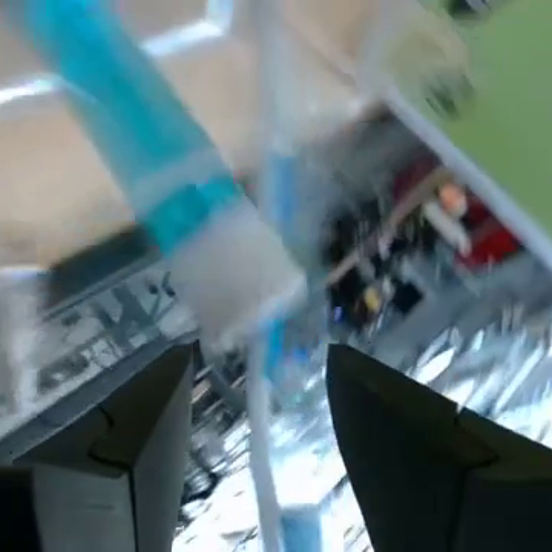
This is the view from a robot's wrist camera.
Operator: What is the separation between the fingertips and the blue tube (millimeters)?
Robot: I'd put it at 53 mm.
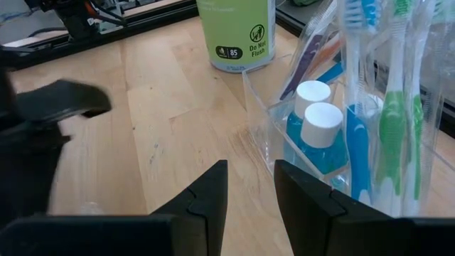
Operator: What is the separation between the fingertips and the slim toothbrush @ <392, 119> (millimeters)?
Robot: I'd put it at 81 mm.
